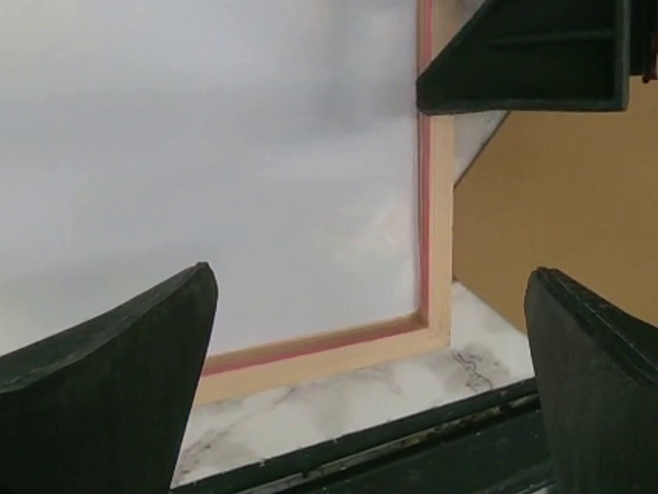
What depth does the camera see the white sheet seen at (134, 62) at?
247 millimetres
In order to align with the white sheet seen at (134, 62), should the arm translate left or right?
left
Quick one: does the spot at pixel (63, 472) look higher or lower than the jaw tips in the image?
lower
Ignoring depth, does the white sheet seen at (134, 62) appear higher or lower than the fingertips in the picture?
higher
